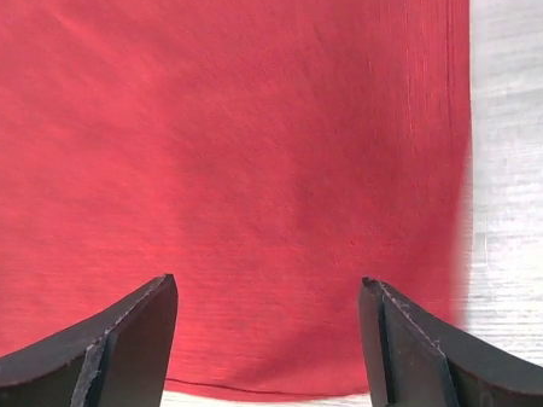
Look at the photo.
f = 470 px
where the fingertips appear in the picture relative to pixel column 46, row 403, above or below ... above
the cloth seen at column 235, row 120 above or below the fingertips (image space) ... above
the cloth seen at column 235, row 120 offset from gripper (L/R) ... 2.0 centimeters left
